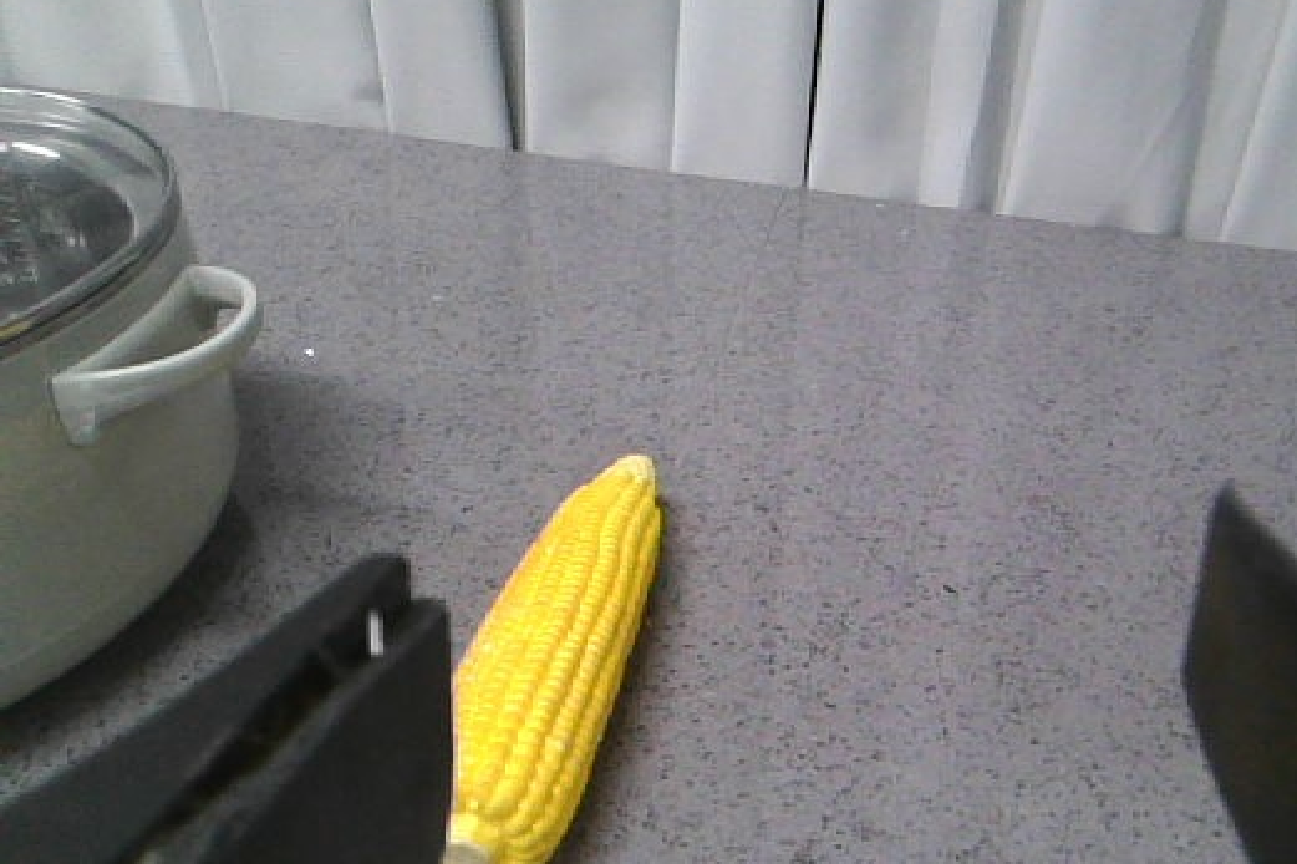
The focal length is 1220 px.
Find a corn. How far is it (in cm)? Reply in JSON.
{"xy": [561, 666], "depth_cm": 37.6}
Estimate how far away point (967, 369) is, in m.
0.623
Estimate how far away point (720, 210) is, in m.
0.762
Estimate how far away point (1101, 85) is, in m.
0.734
